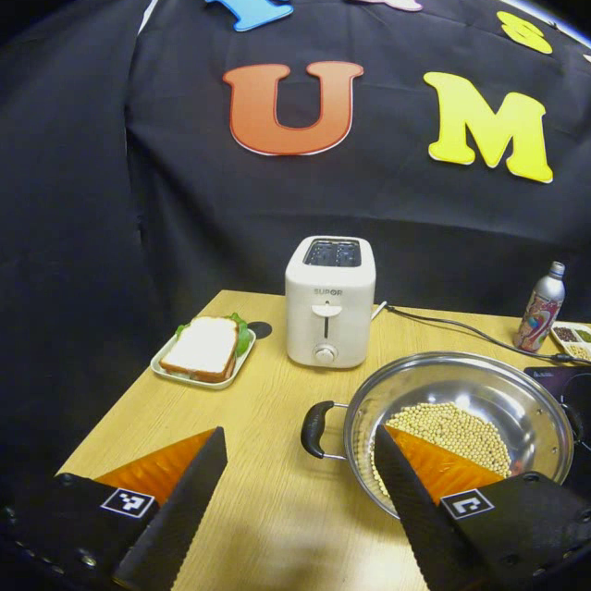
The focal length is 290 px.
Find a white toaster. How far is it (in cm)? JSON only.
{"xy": [333, 265], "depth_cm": 39.6}
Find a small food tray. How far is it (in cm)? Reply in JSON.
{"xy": [156, 367], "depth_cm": 38.6}
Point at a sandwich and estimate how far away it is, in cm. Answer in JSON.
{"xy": [214, 338], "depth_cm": 42.3}
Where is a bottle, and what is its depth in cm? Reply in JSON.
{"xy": [547, 298], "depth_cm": 39.1}
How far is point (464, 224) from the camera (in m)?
0.609
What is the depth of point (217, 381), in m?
0.376
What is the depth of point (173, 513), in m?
0.066
